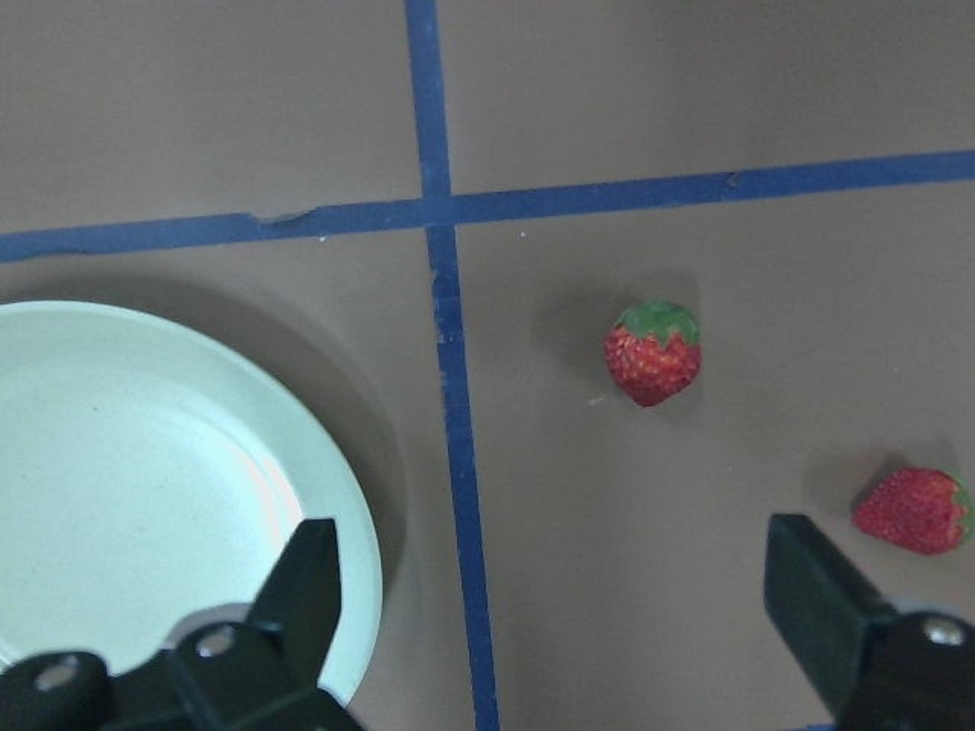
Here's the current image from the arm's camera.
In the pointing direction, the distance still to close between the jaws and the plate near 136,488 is 8.9 centimetres.
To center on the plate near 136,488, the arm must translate left.
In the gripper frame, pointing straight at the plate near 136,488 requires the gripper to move down.
